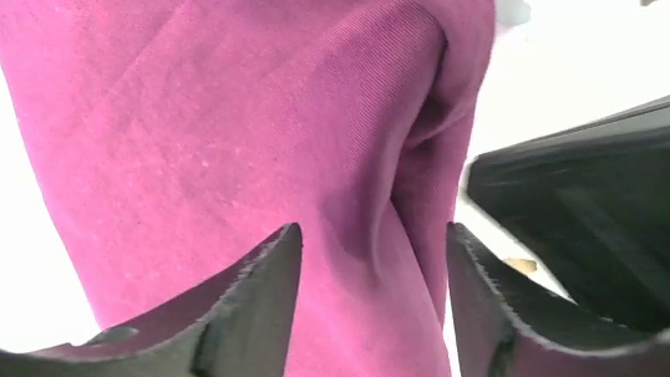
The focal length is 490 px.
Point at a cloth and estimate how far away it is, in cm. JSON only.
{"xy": [244, 32], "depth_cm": 15.0}
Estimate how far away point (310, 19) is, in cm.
14.0
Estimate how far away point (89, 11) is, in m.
0.150
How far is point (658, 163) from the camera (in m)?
0.084
